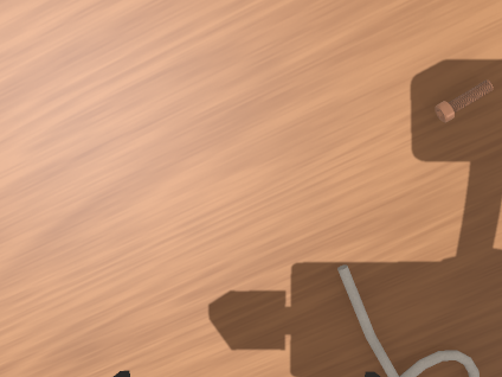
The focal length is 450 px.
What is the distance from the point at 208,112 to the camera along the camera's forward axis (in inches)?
8.71

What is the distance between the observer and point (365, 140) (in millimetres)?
226

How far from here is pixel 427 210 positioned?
0.761 feet

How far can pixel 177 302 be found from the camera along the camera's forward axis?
0.775 ft

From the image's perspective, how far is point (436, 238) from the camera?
0.23 metres

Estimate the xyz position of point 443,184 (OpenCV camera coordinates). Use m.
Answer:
(0.095, -0.002, 0.230)

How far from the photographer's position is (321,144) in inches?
8.87

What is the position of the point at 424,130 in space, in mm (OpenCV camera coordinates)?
(83, -28, 226)

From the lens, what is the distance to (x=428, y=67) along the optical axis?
0.22 meters

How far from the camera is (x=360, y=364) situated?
0.24 meters

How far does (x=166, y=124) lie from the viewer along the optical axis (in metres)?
0.22
